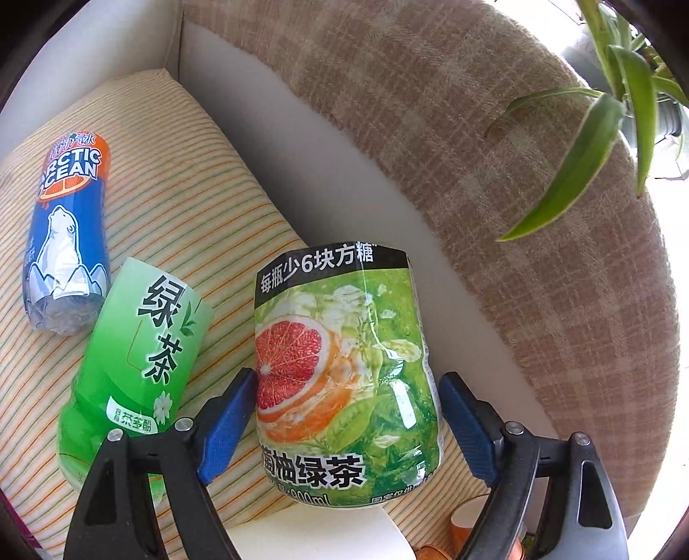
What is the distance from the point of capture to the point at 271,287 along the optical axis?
10.0 centimetres

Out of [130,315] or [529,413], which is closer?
[130,315]

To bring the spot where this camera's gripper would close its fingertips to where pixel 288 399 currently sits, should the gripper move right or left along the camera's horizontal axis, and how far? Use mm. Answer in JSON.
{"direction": "left", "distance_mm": 20}

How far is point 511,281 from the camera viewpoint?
13.6 centimetres

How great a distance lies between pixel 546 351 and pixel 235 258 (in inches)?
8.41

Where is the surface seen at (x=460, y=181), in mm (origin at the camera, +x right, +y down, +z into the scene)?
(62, -64, 125)

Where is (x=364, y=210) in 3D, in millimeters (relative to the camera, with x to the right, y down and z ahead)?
(14, -65, 187)

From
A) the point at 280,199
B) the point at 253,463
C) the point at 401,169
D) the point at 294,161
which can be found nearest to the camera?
the point at 253,463

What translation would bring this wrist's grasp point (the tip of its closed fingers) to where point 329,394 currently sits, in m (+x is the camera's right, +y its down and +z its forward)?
(-0.006, -0.007, -0.051)

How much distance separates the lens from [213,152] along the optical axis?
169 millimetres

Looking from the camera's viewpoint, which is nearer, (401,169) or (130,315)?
(130,315)

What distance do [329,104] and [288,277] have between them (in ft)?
0.446

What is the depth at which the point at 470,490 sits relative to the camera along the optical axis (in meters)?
0.172

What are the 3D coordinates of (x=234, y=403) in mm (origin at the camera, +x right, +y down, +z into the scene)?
(-41, 38, 85)

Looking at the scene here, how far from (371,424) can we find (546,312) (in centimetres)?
12.9

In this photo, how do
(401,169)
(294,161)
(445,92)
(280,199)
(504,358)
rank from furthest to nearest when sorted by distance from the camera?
(280,199), (294,161), (504,358), (401,169), (445,92)

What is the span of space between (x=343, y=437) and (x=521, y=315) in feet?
0.446

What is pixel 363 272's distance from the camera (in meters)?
0.091

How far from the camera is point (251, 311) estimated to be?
14.9 centimetres

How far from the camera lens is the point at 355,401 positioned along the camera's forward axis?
0.077 meters

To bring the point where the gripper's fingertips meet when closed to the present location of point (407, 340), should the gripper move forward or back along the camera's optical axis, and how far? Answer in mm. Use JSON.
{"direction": "back", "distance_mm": 40}

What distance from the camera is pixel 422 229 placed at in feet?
0.537

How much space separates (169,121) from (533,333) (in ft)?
1.092

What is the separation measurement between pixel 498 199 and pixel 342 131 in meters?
0.110

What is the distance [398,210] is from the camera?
0.167 metres

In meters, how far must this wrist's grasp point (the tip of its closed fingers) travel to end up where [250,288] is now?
0.076

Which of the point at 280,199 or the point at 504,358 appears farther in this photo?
the point at 280,199
